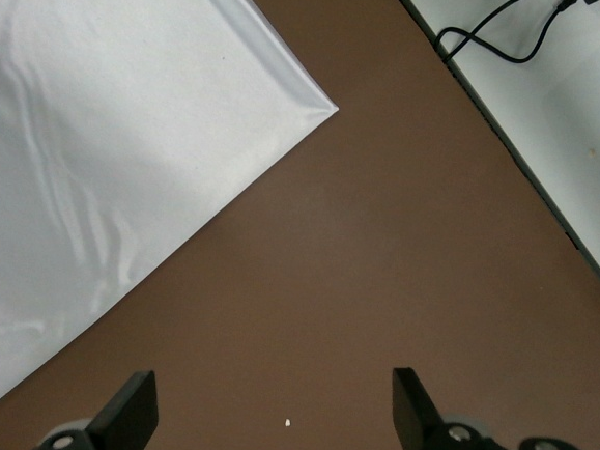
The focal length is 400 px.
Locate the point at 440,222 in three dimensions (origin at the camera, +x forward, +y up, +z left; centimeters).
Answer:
(60.8, 0.4, -21.4)

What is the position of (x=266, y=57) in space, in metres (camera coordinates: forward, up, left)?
(0.541, 0.226, 0.045)

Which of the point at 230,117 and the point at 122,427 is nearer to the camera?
the point at 122,427

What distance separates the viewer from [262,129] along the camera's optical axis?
0.550 meters

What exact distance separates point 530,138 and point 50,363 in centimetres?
77.2

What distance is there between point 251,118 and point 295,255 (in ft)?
0.656

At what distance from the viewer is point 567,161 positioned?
635mm

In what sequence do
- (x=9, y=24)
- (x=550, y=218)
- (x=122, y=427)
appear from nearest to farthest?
(x=122, y=427)
(x=9, y=24)
(x=550, y=218)

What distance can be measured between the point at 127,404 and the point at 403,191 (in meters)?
0.524

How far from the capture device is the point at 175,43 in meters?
0.522

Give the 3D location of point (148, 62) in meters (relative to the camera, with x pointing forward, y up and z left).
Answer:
(0.520, 0.210, 0.196)

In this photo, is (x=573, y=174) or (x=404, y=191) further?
(x=573, y=174)

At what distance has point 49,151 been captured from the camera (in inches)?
20.08

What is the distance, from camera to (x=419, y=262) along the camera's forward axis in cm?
60.8

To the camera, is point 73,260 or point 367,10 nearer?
point 73,260

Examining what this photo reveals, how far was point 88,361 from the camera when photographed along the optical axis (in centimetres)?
54.3

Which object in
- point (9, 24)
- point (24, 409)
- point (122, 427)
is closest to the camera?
point (122, 427)

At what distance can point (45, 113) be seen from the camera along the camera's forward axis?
50.5 centimetres

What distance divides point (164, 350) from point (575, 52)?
0.765 m

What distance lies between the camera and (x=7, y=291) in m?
0.517

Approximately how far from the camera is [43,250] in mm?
519

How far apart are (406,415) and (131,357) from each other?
1.696 feet

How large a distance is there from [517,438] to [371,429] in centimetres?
26.3
